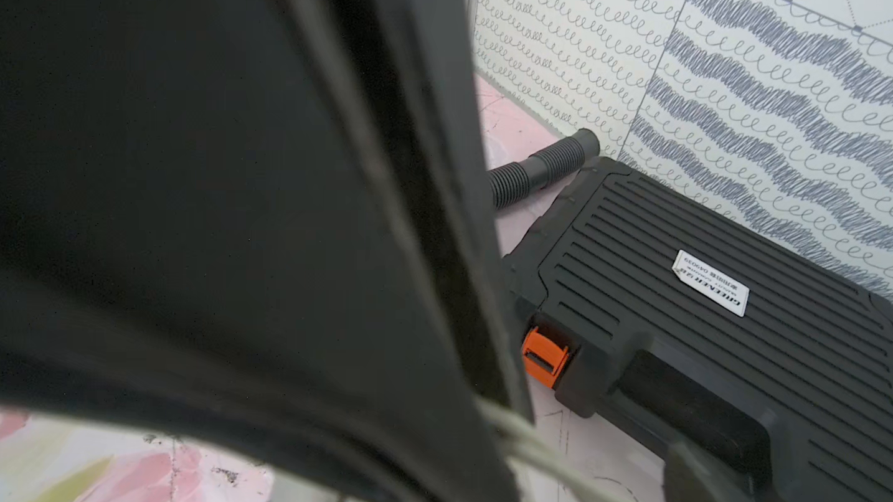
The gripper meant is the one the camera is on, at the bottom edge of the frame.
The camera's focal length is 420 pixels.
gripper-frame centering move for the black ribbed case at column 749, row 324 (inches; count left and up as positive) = (-8.5, -5.5)
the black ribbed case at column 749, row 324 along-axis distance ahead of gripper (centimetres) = 23.5
